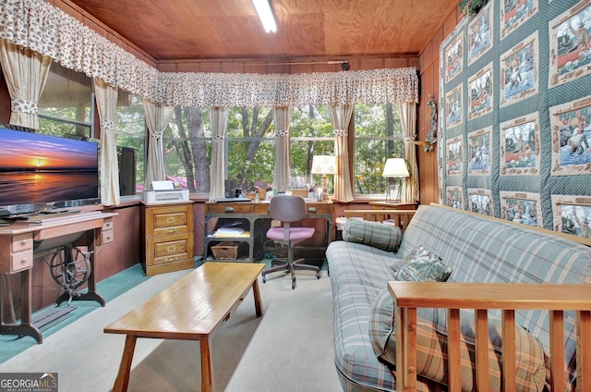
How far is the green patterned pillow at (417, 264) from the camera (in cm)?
176.7
